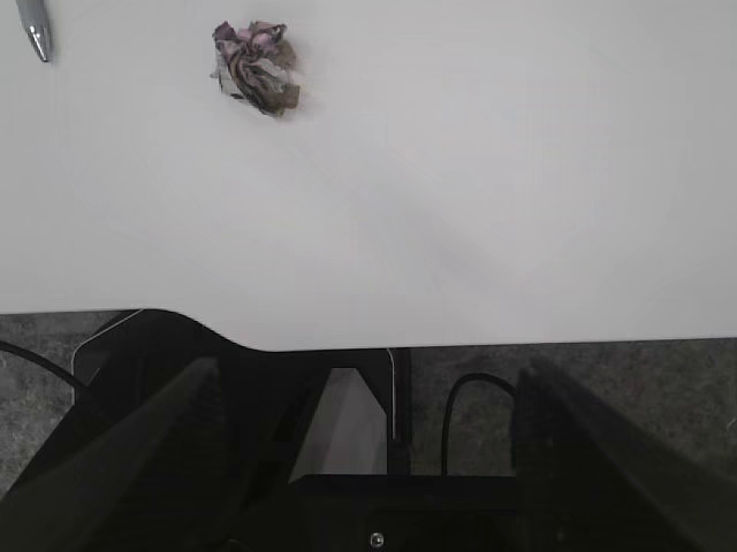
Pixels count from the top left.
Input: Camera view: the small paper scrap left or right of the gripper?
Output: left
Input: How deep is the small paper scrap relative to the fingertips, in the gripper's pointing direction?
Output: roughly 6.8 in
Input: Vertically, in the tool's frame, how far is it from the tool tip's line to the small paper scrap?
Output: up by 1.8 in
